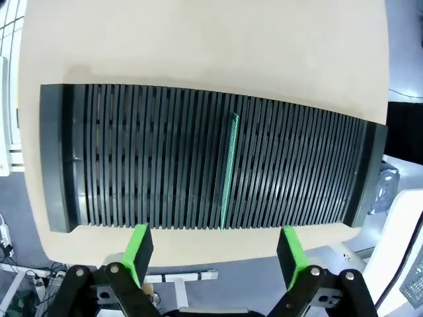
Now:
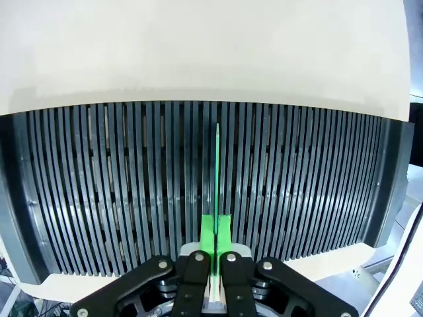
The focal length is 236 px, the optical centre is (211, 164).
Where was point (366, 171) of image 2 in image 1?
[345, 161]
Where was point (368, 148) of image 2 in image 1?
[347, 142]
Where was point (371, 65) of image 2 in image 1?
[355, 78]
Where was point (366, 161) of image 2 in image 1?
[345, 153]
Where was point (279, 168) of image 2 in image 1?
[276, 150]
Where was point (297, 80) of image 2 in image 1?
[294, 86]
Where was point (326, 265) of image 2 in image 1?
[310, 242]
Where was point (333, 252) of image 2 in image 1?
[316, 231]
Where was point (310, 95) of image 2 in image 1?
[303, 97]
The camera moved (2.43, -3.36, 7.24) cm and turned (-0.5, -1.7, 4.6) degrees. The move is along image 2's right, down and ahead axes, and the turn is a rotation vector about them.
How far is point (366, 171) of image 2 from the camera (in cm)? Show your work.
Same point in image 1: (345, 161)
Lens distortion: too large to triangulate
Depth ≈ 25.3 cm
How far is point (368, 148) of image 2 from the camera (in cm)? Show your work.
Same point in image 1: (347, 142)
Lens distortion: too large to triangulate
Depth ≈ 24.3 cm
